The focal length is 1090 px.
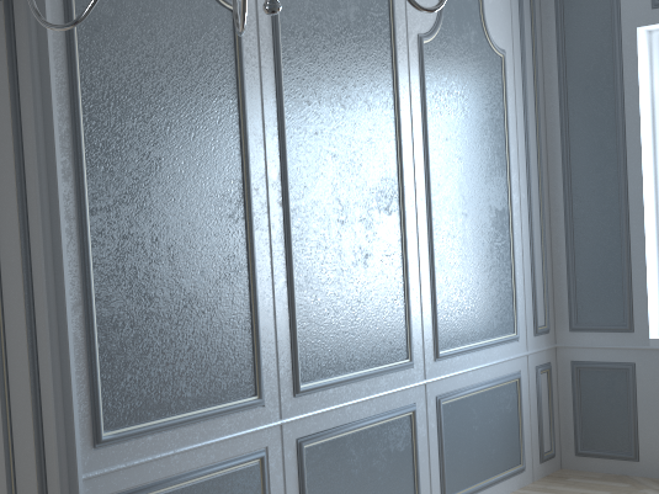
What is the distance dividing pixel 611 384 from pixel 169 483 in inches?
118

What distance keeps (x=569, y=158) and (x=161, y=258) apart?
2.96m

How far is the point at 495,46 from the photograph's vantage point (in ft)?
17.8

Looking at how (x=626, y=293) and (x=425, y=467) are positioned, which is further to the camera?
(x=626, y=293)

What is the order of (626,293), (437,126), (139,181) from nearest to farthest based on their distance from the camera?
(139,181)
(437,126)
(626,293)

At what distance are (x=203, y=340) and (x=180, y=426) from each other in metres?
0.30

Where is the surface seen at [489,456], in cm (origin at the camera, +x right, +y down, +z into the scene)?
(76, 100, 529)

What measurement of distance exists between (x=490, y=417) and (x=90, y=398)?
257 centimetres

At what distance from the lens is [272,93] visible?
403cm

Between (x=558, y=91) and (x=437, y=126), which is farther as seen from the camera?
(x=558, y=91)

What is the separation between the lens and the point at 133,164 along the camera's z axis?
135 inches

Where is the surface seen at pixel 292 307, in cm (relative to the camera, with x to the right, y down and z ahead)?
(-14, 22, 407)

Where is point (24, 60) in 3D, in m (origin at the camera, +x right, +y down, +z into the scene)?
(-0.89, -0.54, 3.15)

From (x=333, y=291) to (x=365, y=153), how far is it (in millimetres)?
609

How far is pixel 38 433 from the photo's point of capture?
3.19 m

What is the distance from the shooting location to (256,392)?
3.88 metres

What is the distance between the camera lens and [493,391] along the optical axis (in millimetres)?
5339

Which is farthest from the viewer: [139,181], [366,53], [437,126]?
[437,126]

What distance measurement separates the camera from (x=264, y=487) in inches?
154

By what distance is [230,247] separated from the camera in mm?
3804

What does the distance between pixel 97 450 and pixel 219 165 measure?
1.08 meters

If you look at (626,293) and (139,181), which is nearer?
(139,181)

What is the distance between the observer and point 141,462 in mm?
3399
